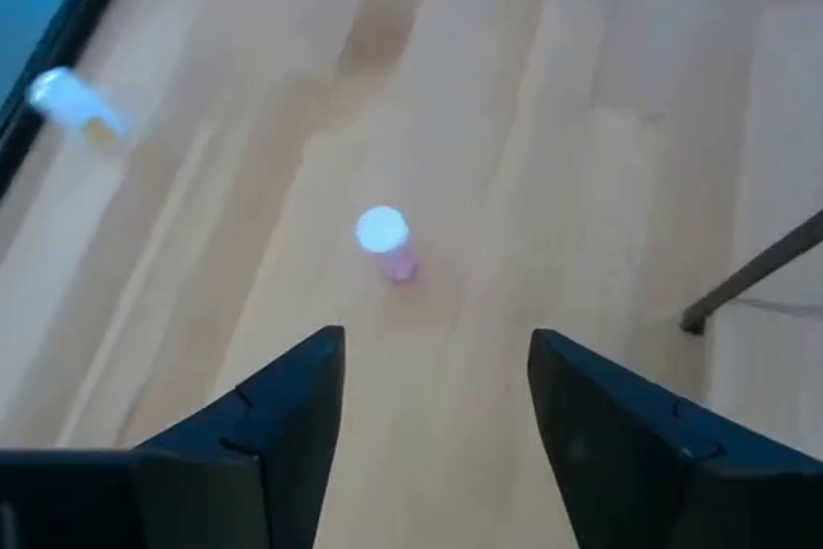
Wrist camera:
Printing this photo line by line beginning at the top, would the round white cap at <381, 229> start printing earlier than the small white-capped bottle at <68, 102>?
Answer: No.
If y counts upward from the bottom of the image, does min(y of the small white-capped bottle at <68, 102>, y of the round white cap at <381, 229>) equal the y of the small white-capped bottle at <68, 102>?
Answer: No.
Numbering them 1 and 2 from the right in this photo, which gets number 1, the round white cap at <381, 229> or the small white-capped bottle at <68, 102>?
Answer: The round white cap.
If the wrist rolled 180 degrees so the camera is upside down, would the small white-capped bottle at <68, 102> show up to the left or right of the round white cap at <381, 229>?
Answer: Right.
